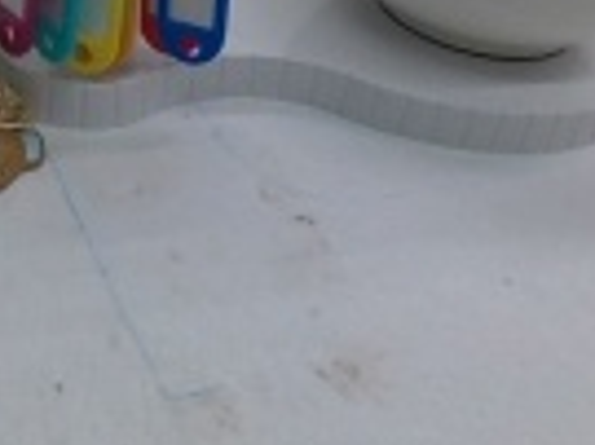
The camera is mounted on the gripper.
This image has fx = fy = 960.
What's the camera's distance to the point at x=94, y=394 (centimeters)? Somewhere near 20.8 cm.
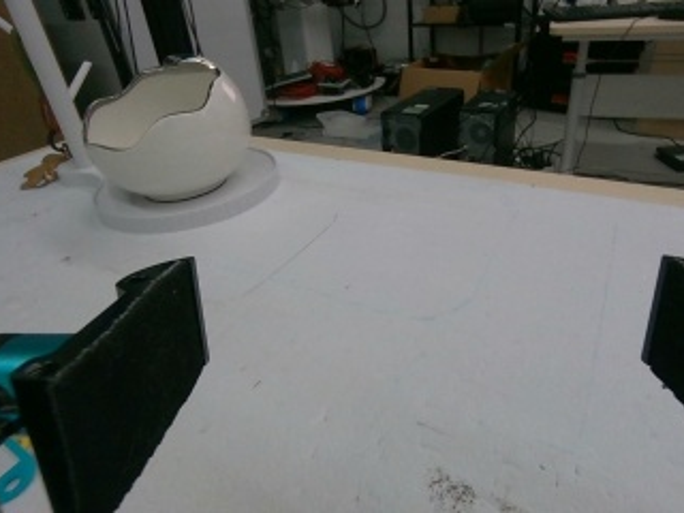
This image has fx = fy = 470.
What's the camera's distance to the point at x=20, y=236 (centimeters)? Somewhere near 41.6 cm.
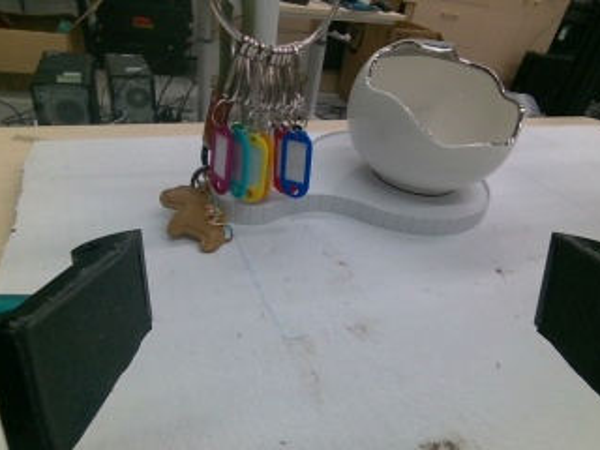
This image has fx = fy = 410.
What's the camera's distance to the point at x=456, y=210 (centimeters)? Somewhere near 32.2 cm.
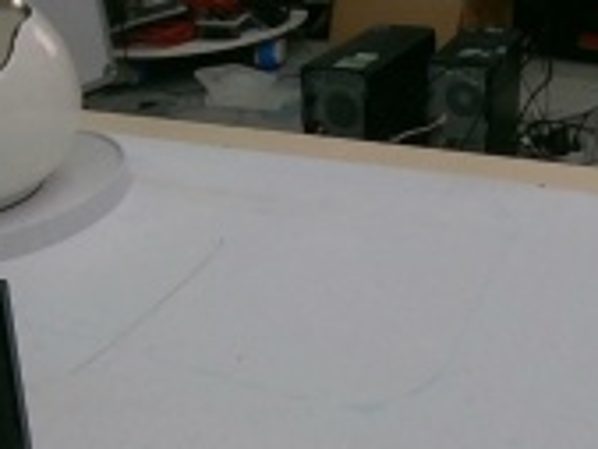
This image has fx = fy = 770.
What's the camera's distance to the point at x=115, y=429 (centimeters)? Somewhere near 26.8 cm.
